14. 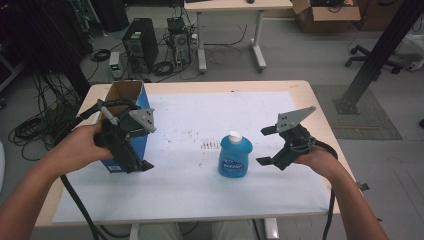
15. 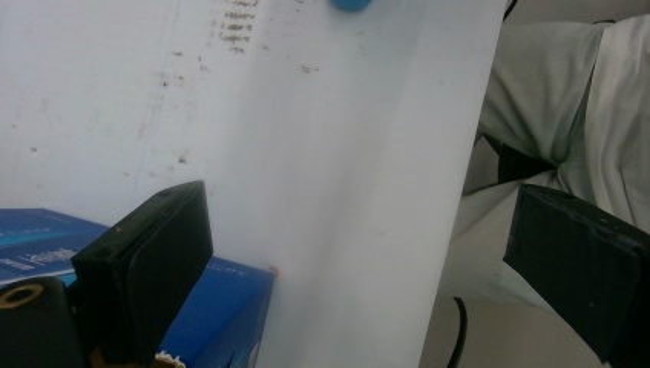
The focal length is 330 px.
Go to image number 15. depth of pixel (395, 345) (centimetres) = 29
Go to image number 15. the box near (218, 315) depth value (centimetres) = 20
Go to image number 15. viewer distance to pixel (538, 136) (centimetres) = 44
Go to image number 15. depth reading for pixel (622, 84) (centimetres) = 37
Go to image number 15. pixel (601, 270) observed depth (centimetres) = 6
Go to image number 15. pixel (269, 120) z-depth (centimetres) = 31
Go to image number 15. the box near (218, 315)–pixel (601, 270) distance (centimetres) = 19
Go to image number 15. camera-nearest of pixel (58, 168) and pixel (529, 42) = pixel (58, 168)
